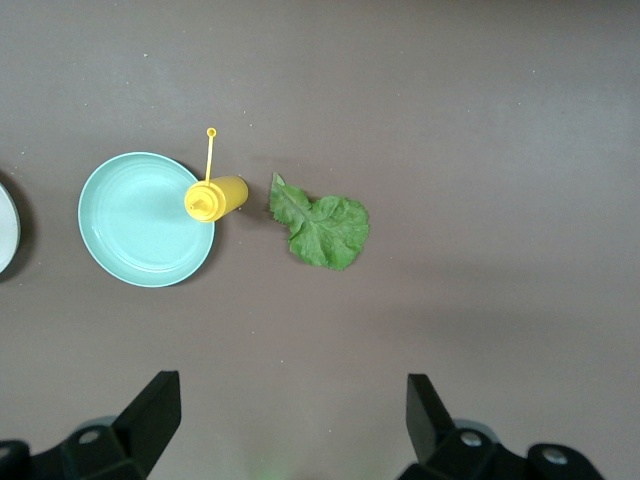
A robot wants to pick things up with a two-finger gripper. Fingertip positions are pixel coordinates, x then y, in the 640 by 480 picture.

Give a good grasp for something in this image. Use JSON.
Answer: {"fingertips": [[196, 165], [222, 226]]}

